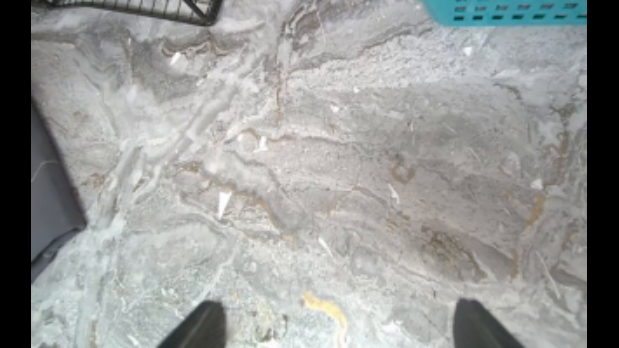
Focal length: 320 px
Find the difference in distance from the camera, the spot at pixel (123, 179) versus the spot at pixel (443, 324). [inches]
4.6 in
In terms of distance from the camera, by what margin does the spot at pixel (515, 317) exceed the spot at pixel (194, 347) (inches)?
3.5 in
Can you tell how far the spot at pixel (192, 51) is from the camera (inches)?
11.5 in
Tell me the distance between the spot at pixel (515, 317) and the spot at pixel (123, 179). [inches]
12.1 in
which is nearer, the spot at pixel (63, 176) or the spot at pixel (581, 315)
the spot at pixel (581, 315)
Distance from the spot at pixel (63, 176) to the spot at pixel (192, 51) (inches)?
6.3 in
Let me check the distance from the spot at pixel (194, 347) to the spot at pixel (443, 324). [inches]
6.0 in
